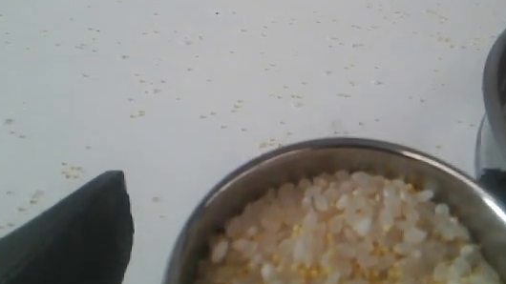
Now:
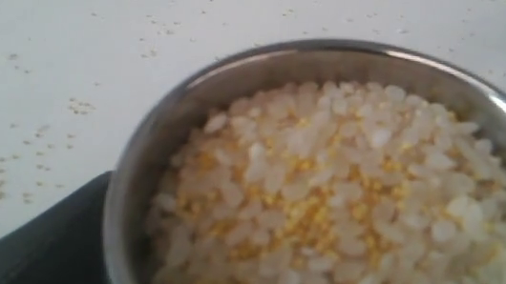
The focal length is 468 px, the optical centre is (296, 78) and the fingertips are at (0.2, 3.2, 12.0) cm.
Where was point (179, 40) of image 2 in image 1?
[166, 100]
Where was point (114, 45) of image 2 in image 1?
[104, 106]
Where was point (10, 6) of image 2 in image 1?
[6, 69]
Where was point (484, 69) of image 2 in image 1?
[453, 119]
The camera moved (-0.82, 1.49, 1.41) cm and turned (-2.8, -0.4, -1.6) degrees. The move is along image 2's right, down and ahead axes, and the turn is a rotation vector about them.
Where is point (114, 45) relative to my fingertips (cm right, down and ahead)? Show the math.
In image 1: (104, 106)
Lens distortion: small
With the camera's turn undone = (104, 106) rotated by (2.8, 0.4, 1.6) degrees = (108, 78)
Shift in y = 78 - 45 = 33 px
Pixels from centre = 78 - 78 = 0 px
Depth = (focal length · move down - pixels from centre · move ahead) / shift = (468 · 1.49 - 0 · 1.41) / 33 = (697.32 - 0) / 33 = 697.32 / 33 = 21.1 cm
Right of the camera = (x - centre x) · depth / focal length = (114 - 296) · 21.1 / 468 = -8.2 cm
Down from the camera = (y - centre y) · depth / focal length = (45 - 78) · 21.1 / 468 = -1.5 cm
From the fingertips = (right, down, depth) - fingertips = (-8.2, -1.5, 21.1) - (0.2, 3.2, 12.0) = (-8.4, -4.7, 9.1) cm
Between the fingers? no
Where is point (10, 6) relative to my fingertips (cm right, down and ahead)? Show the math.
In image 1: (6, 69)
Lens distortion: small
With the camera's turn undone = (6, 69) rotated by (2.8, 0.4, 1.6) degrees = (10, 38)
Shift in y = 38 - 6 = 32 px
Pixels from centre = 38 - 78 = -40 px
Depth = (focal length · move down - pixels from centre · move ahead) / shift = (468 · 1.49 - (-40) · 1.41) / 32 = (697.32 - (-56.4)) / 32 = 753.72 / 32 = 23.6 cm
Right of the camera ≈ -14.2 cm
Down from the camera ≈ -3.6 cm
From the fingertips = (right, down, depth) - fingertips = (-14.2, -3.6, 23.6) - (0.2, 3.2, 12.0) = (-14.4, -6.8, 11.6) cm
Between the fingers? no
